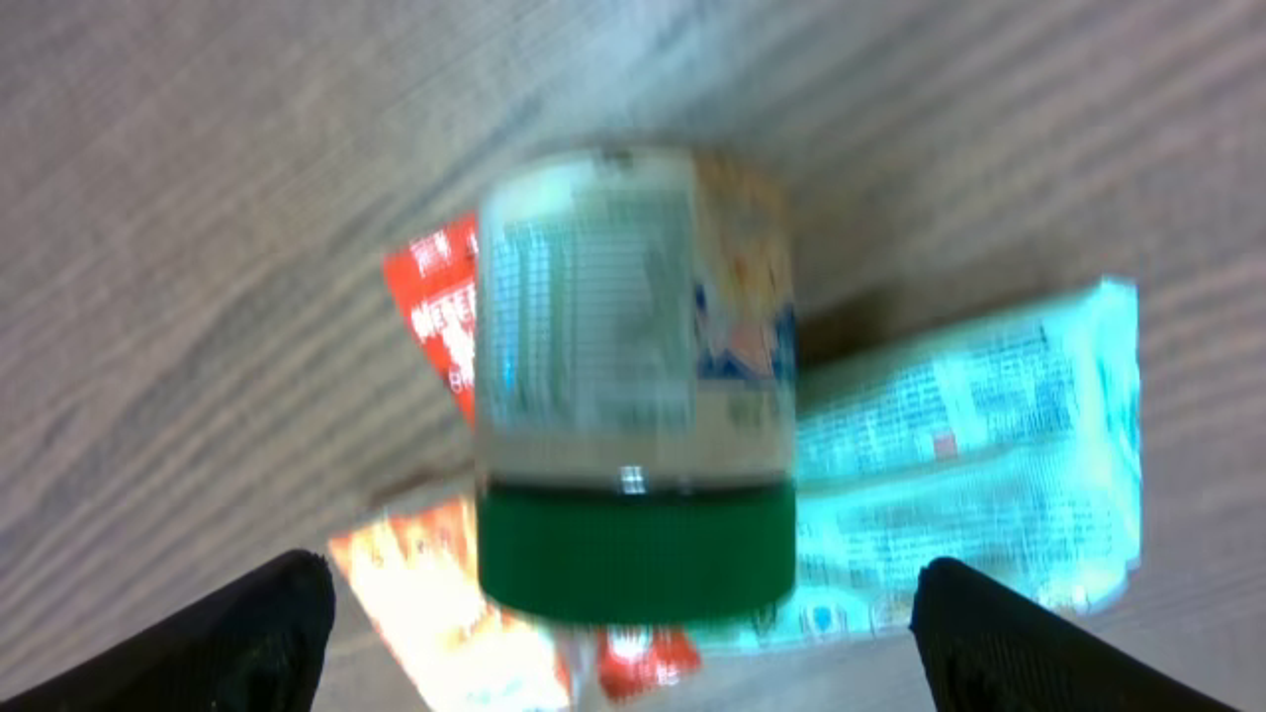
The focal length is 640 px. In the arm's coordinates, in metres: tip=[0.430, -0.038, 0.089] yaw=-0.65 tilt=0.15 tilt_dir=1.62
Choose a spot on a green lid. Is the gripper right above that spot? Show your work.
Green lid: pixel (653, 560)
Going straight down, the gripper lands at: (634, 538)
Error right in the picture ≈ 0.003 m
Error up in the picture ≈ -0.004 m
Picture right, in the arm's axes = (cos(yaw), sin(yaw)) = (cos(-0.65), sin(-0.65)) = (0.796, -0.605)
Picture up, in the arm's axes = (-sin(yaw), cos(yaw)) = (0.605, 0.796)
Move = error right × picture right + error up × picture up = 0.003 × (0.796, -0.605) + (-0.004) × (0.605, 0.796) = (0.000, -0.005) m
Goal = tip + move = (0.430, -0.038) + (0.000, -0.005) = (0.430, -0.043) m
Distance to move = √(0.000² + (-0.005)²) = 0.005 m
Lined up (within 0.02 m)? 0.005 < 0.02, so yes
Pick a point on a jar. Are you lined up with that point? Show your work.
Jar: pixel (635, 345)
Going straight down, the gripper lands at: (634, 538)
Error right in the picture ≈ 0.000 m
Error up in the picture ≈ 0.030 m
Picture right, in the arm's axes = (cos(yaw), sin(yaw)) = (cos(-0.65), sin(-0.65)) = (0.796, -0.605)
Picture up, in the arm's axes = (-sin(yaw), cos(yaw)) = (0.605, 0.796)
Move = error right × picture right + error up × picture up = 0.000 × (0.796, -0.605) + 0.030 × (0.605, 0.796) = (0.018, 0.024) m
Goal = tip + move = (0.430, -0.038) + (0.018, 0.024) = (0.448, -0.014) m
Distance to move = √(0.018² + 0.024²) = 0.030 m
Lined up (within 0.02 m)? 0.030 ≥ 0.02, so no
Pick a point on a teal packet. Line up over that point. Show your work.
Teal packet: pixel (970, 426)
Going straight down, the gripper lands at: (634, 538)
Error right in the picture ≈ 0.075 m
Error up in the picture ≈ -0.002 m
Picture right, in the arm's axes = (cos(yaw), sin(yaw)) = (cos(-0.65), sin(-0.65)) = (0.796, -0.605)
Picture up, in the arm's axes = (-sin(yaw), cos(yaw)) = (0.605, 0.796)
Move = error right × picture right + error up × picture up = 0.075 × (0.796, -0.605) + (-0.002) × (0.605, 0.796) = (0.058, -0.047) m
Goal = tip + move = (0.430, -0.038) + (0.058, -0.047) = (0.488, -0.085) m
Distance to move = √(0.058² + (-0.047)²) = 0.075 m
Lined up before the move (within 0.02 m)? 0.075 ≥ 0.02, so no
